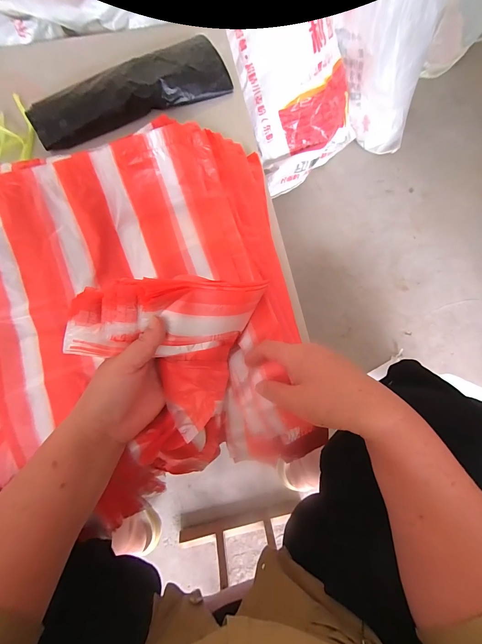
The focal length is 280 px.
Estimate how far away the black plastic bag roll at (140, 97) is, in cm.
48.6
